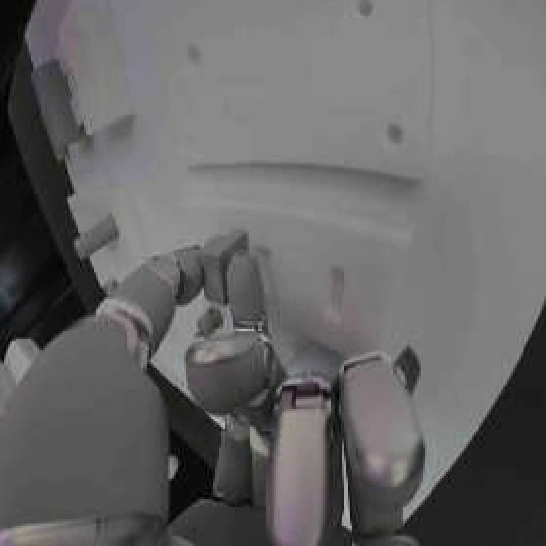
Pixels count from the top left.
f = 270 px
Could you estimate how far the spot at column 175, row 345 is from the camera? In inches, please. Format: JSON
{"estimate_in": 9.5}
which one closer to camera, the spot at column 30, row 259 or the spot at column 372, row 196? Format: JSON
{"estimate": "spot at column 372, row 196"}
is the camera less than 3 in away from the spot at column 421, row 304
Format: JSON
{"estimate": false}
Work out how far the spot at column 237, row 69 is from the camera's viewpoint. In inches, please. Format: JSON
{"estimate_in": 3.9}
